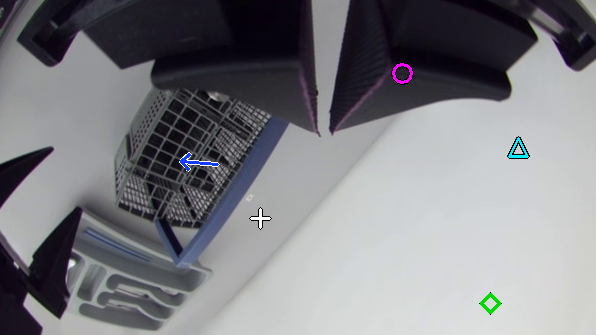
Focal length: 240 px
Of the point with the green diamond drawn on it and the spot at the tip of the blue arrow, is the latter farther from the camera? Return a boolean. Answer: false
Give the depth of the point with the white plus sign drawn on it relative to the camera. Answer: ~61.7 cm
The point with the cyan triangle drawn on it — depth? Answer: ~55.8 cm
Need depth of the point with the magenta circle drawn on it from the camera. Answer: ~4.1 cm
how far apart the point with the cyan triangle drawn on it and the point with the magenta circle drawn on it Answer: ~89.0 cm
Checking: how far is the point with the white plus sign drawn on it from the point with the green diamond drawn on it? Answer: ~68.8 cm
